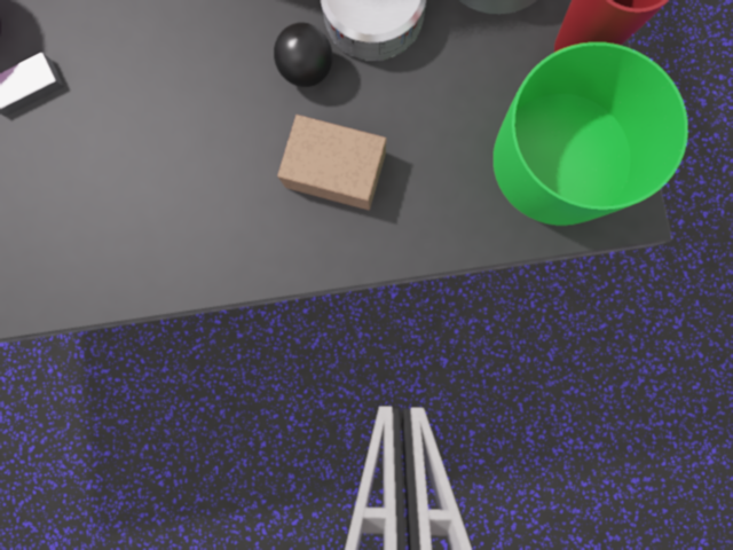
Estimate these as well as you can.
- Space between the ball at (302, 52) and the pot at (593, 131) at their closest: 14.5 centimeters
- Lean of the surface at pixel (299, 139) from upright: 90 degrees
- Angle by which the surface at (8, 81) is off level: 0 degrees
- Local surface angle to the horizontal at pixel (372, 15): 0 degrees
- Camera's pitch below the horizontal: 84 degrees
